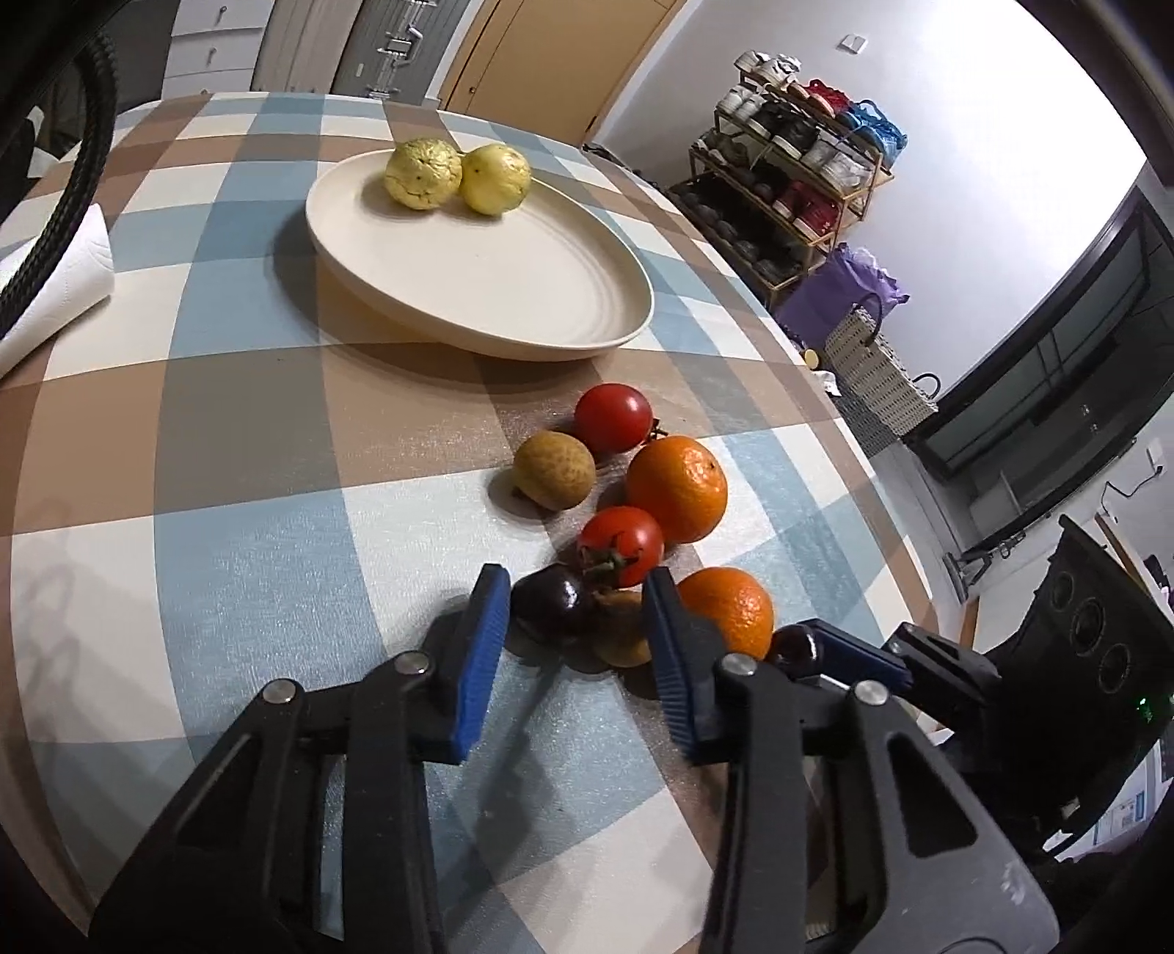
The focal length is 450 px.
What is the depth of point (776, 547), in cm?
21.5
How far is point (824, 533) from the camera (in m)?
0.247
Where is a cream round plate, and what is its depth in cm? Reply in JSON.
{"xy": [540, 282], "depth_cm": 23.8}
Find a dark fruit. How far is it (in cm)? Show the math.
Pixel: (552, 604)
Edge pixels: (516, 622), (588, 589)
Size in the image = √((588 − 516)² + (622 − 589)²) = 79 px
Real size ≈ 2.3 cm
Distance = focal length × real size / size in the image = 450 × 2.3 / 79 = 13.1 cm
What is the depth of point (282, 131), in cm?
22.5
